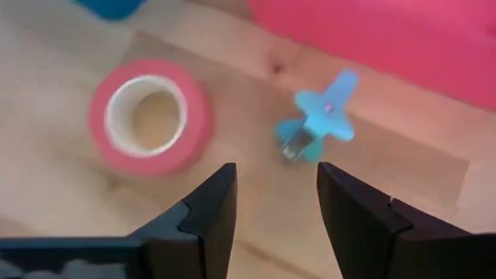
### If this photo were printed on thin paper and viewed from the front, which side would the pink tape roll located at (149, 117) be on, right or left?
left

### If the pink tape roll located at (149, 117) were slid straight up to the top edge of the photo, would it still be in the right half?
no

